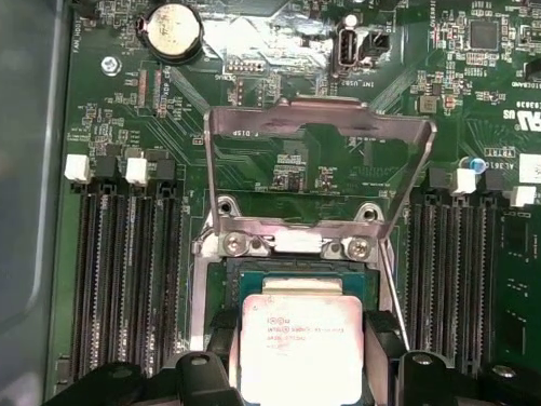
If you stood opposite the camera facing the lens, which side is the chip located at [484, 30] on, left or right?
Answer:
Left
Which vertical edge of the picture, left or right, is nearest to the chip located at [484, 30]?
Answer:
Right
